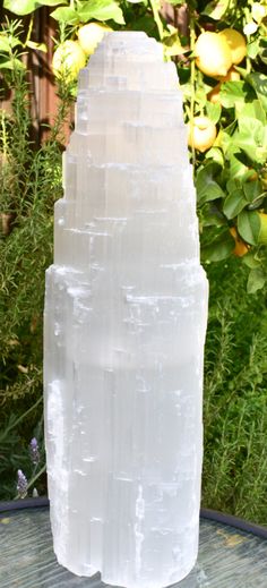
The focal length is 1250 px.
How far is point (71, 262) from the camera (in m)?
1.381
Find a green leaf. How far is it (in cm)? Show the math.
Pixel: (208, 184)
Edges: (207, 201), (209, 162)
Span in the image = sqrt((209 - 207)**2 + (201 - 162)**2) = 39 px
Physical span ~ 6.1 cm
Depth = focal length * physical span / span in the image = 1250 * 6.1 / 39 = 195.5 cm
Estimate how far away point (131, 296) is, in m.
1.359
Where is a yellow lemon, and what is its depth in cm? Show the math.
Pixel: (213, 54)
Edges: (205, 32), (220, 75)
Span in the image = sqrt((220 - 205)**2 + (75 - 32)**2) = 46 px
Physical span ~ 7.1 cm
Depth = focal length * physical span / span in the image = 1250 * 7.1 / 46 = 192.9 cm
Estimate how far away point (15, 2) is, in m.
1.993
